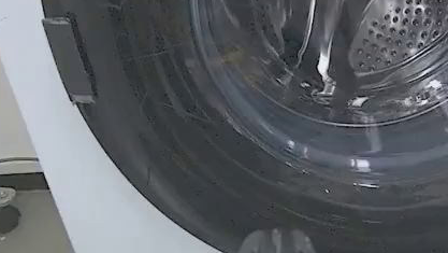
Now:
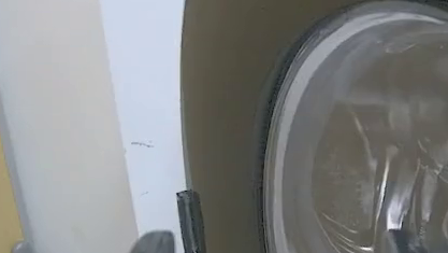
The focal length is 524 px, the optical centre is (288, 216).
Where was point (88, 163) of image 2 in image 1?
out of view
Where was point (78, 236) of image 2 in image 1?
out of view
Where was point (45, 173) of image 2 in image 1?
out of view
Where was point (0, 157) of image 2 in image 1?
out of view
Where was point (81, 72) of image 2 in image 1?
out of view
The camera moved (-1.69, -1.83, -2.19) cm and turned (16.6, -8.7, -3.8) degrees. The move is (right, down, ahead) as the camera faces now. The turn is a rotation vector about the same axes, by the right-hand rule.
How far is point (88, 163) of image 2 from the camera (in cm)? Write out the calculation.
In image 1: out of view, so can't triangulate
Depth by eye ~ 104.6 cm
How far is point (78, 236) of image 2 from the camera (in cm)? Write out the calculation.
In image 1: out of view, so can't triangulate
Depth by eye ~ 111.3 cm
